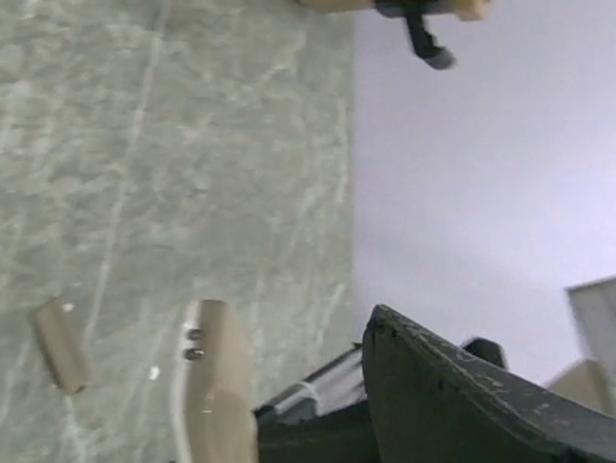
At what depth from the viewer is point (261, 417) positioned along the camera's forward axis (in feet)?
2.069

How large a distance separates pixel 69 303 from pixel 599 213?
0.603m

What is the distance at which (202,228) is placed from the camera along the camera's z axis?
52.3cm

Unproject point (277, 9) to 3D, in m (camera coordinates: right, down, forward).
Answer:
(-0.031, -0.212, 0.639)

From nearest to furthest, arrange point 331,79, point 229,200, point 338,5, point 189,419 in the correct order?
point 189,419 → point 229,200 → point 338,5 → point 331,79

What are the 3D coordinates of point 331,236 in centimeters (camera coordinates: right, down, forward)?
(2.3, 0.5, 78.7)

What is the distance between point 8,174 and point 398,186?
58.7 cm

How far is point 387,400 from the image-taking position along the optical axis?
5.28 inches

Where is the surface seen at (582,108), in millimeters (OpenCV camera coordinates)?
(292, -133, 777)

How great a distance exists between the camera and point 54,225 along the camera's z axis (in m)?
0.372

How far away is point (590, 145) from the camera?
777 mm

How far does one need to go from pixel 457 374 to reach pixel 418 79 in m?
0.772

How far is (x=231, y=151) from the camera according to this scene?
22.12 inches

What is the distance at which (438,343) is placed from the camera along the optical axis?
12.0cm

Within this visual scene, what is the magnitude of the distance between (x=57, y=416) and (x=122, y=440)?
69 millimetres

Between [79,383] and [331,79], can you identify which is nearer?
[79,383]

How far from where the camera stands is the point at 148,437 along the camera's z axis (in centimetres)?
46.1

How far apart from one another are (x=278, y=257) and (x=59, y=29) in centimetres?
34.1

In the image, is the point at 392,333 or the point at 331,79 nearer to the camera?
the point at 392,333

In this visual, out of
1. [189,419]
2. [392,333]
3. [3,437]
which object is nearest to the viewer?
[392,333]

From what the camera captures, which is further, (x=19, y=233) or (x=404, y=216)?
(x=404, y=216)

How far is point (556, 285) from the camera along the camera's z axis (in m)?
0.798

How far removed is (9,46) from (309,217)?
1.411ft
